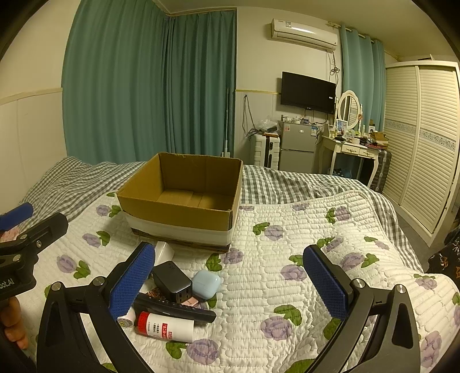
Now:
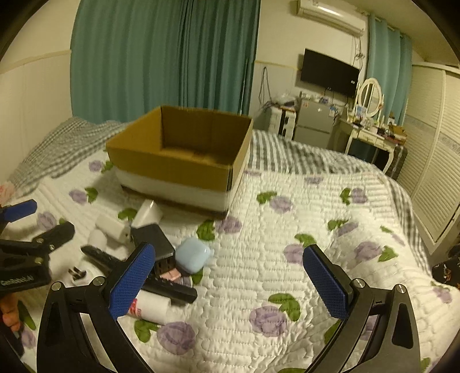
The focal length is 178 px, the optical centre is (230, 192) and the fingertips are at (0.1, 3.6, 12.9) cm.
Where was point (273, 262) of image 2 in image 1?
[273, 281]
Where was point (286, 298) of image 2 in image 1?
[288, 308]
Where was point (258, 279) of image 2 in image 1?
[263, 296]
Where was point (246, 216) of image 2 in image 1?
[245, 247]
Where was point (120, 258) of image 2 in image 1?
[143, 292]
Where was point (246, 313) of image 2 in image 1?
[257, 324]
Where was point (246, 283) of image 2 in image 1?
[253, 301]
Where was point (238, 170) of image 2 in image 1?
[235, 210]
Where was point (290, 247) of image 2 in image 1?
[286, 267]
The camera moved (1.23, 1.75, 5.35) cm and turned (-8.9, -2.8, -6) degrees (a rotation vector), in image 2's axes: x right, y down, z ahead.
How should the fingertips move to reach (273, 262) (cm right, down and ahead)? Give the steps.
In image 1: (273, 281)
Lens distortion: too large to triangulate
Estimated depth ≈ 23.2 cm
Right of the camera ≈ 6.1 cm
Down from the camera ≈ 9.8 cm
Offset = (right, down, depth) - fingertips = (6.1, 9.8, 23.2) - (0.1, 3.6, 12.9) = (6.0, 6.2, 10.3) cm
Would closing now pinch that exact spot? no
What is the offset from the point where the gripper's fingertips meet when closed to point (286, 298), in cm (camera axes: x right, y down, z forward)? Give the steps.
In image 1: (288, 308)
Lens distortion: too large to triangulate
Estimated depth ≈ 18.9 cm
Right of the camera ≈ 7.2 cm
Down from the camera ≈ 13.5 cm
Offset = (right, down, depth) - fingertips = (7.2, 13.5, 18.9) - (0.1, 3.6, 12.9) = (7.1, 9.9, 6.0) cm
Would closing now pinch that exact spot? no
